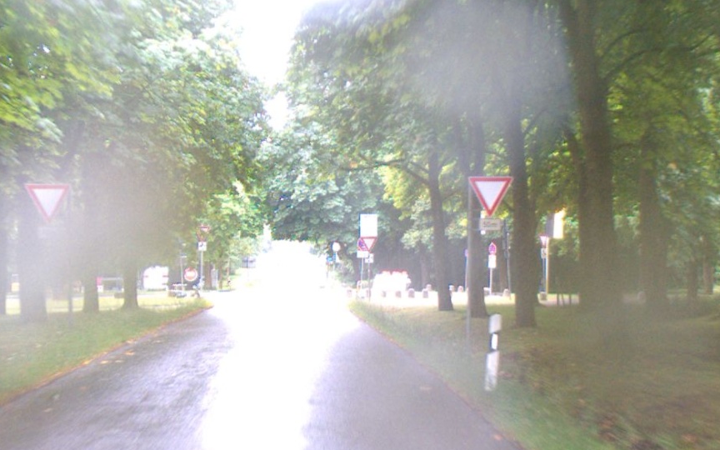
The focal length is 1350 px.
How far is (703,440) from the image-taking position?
14006 millimetres

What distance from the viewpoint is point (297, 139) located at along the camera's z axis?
51450 mm

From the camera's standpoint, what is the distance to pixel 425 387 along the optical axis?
17486 millimetres

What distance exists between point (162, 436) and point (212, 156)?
3333cm

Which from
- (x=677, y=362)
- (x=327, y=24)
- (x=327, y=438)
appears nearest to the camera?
(x=327, y=438)

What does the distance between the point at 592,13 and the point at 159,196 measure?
24094mm

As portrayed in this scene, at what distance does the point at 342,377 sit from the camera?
18.3 m

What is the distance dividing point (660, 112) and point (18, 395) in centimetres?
2705

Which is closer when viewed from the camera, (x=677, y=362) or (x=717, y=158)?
(x=677, y=362)

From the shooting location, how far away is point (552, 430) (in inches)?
481

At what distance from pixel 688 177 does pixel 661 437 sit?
24779 mm

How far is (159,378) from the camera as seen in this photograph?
59.5 feet

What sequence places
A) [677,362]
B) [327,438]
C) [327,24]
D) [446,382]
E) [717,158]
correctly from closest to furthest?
[327,438] < [446,382] < [677,362] < [327,24] < [717,158]

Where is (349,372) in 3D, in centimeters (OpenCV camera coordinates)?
(-15, 200, 1905)

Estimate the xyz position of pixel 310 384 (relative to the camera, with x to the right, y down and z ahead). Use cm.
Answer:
(-65, 196, 1732)

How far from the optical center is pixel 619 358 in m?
23.9

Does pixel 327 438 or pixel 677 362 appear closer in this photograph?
pixel 327 438

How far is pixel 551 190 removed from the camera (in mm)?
61616

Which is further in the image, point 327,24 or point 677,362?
point 327,24

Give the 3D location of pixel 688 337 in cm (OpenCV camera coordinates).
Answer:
(726, 236, 2986)

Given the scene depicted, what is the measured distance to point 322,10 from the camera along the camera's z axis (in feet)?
83.6

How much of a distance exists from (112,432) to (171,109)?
1040 inches

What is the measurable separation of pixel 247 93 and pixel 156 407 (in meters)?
30.1
